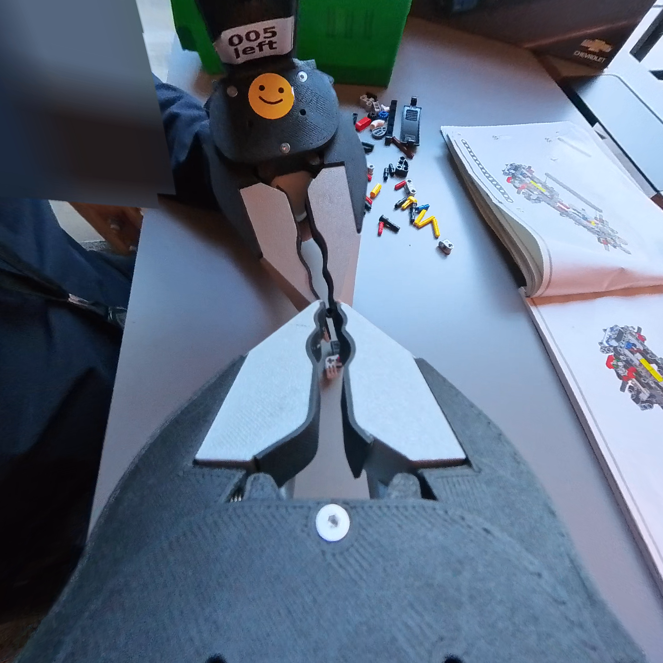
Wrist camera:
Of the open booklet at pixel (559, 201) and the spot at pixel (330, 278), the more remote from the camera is the open booklet at pixel (559, 201).
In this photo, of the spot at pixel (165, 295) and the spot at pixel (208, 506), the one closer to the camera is the spot at pixel (208, 506).
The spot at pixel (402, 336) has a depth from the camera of 9.8 inches.
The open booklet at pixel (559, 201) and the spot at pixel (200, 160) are 14.8 inches apart.
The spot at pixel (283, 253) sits 6.4 inches from the camera.
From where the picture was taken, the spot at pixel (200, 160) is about 10.2 inches away.
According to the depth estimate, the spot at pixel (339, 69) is 15.3 inches from the camera.
